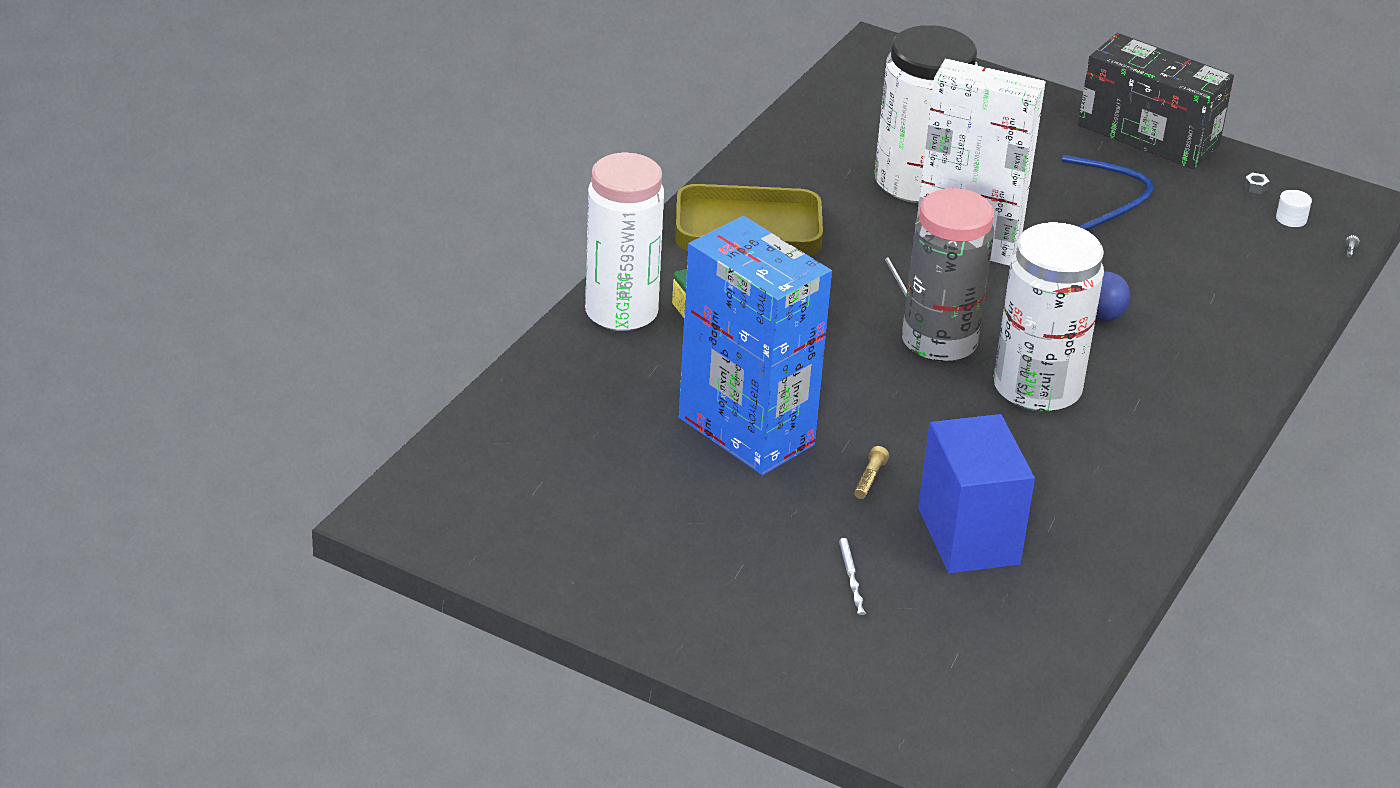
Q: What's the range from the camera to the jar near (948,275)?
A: 2.10 m
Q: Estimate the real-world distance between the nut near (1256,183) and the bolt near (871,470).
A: 0.59 m
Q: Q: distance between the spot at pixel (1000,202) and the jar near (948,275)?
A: 0.17 m
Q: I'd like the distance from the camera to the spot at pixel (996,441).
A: 1.94 m
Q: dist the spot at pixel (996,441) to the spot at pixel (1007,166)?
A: 0.37 m
